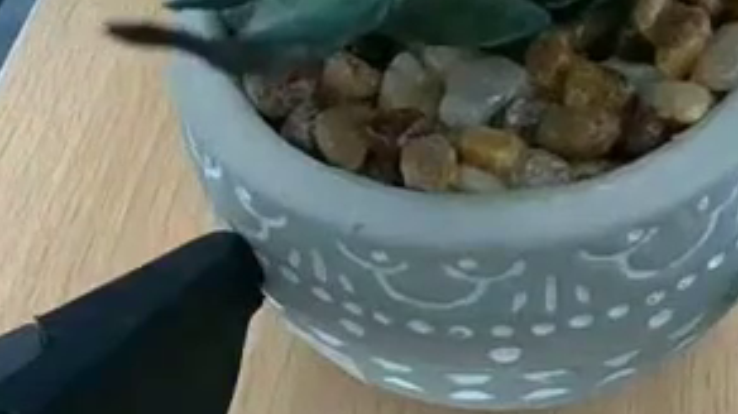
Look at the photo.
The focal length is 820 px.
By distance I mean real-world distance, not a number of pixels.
A straight line from the point at (125,246) to the point at (564,374) would be 9.8 cm long.
As the crow flies, the point at (84,276) to the point at (617,39) is 11.3 cm.
Looking through the camera, the point at (1,390) is about 6.6 cm away.
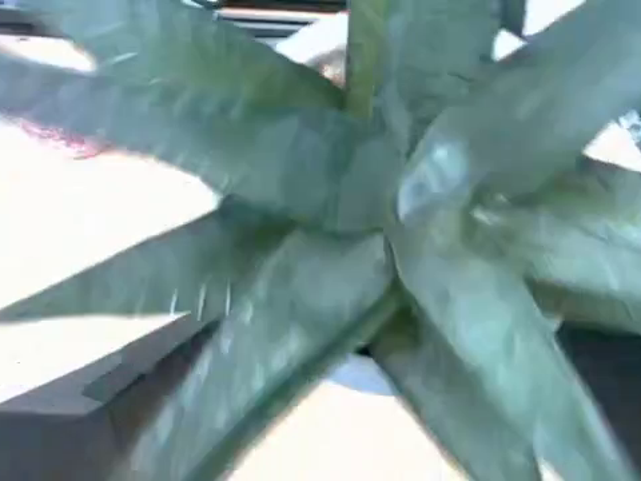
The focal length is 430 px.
A straight line from the point at (124,430) to the point at (624,406) would be 8.3 cm long.
As the crow flies, the point at (621,392) to the point at (407,445) is 22.7 cm.
Looking through the camera, the point at (621,392) is about 7.4 cm away.
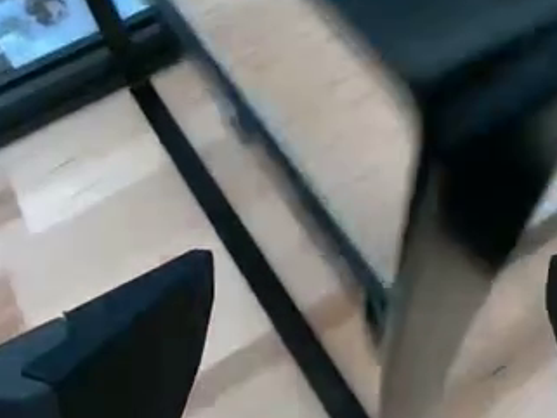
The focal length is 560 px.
A straight line from the point at (538,375) to the point at (146,28) would be 23.4 cm long.
As the crow flies, the point at (261,295) to the point at (490,333) is 8.6 cm.
Looking through the camera, the point at (538,375) is about 18.9 cm away.
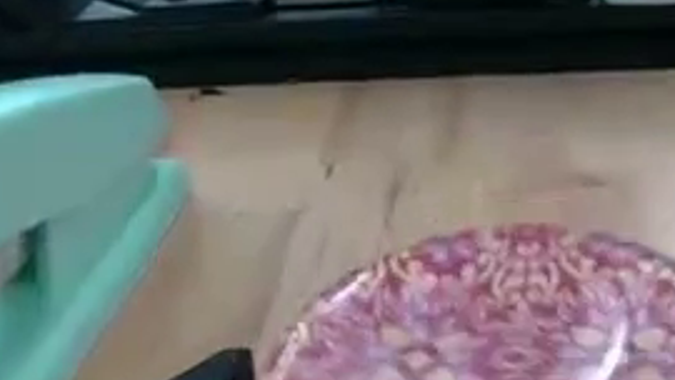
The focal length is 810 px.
A straight line from the point at (576,308) to the point at (608,146) would be 12.4 cm long.
As the crow flies, the point at (141,26) to the point at (643,53) is 15.1 cm.
Looking through the camera, the point at (141,26) is about 25.8 cm away.
